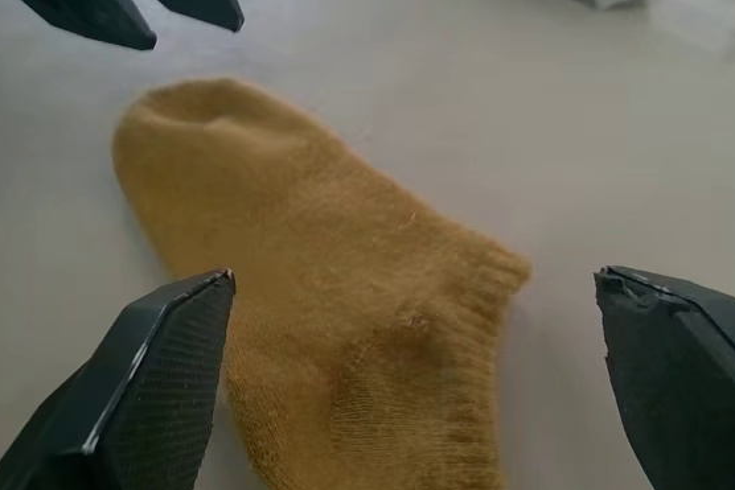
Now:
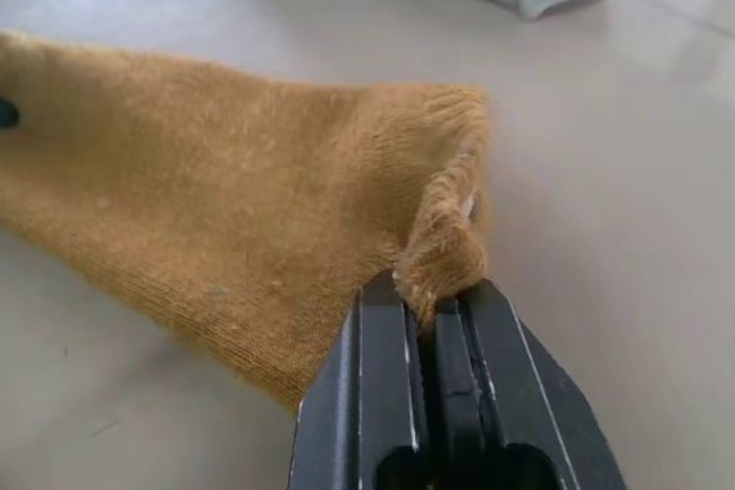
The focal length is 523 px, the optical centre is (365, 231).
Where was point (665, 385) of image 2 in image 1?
[677, 166]
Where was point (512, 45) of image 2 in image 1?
[590, 22]
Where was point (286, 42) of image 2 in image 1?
[450, 8]
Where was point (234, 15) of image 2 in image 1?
out of view
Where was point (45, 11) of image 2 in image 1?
out of view
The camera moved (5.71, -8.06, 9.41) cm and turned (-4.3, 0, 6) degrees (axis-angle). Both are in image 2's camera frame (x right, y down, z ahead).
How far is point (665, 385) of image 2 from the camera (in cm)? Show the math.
In image 1: (677, 166)
Lens distortion: small
Corrected for the turn = (677, 166) rotated by (4.3, 0, -6) degrees = (671, 93)
Shift in y = 93 - 385 = -292 px
Pixels from centre = 93 - 231 = -138 px
Depth = (focal length · move down - pixels from centre · move ahead) / shift = (523 · (-8.06) - (-138) · 9.41) / (-292) = (-4215.38 - (-1298.58)) / (-292) = -2916.8 / (-292) = 10.0 cm
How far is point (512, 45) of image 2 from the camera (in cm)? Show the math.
In image 1: (590, 22)
Lens distortion: small
Corrected for the turn = (590, 22) rotated by (4.3, 0, -6) degrees = (572, -49)
Shift in y = -49 - 45 = -94 px
Pixels from centre = -49 - 231 = -280 px
Depth = (focal length · move down - pixels from centre · move ahead) / shift = (523 · (-8.06) - (-280) · 9.41) / (-94) = (-4215.38 - (-2634.8)) / (-94) = -1580.58 / (-94) = 16.8 cm
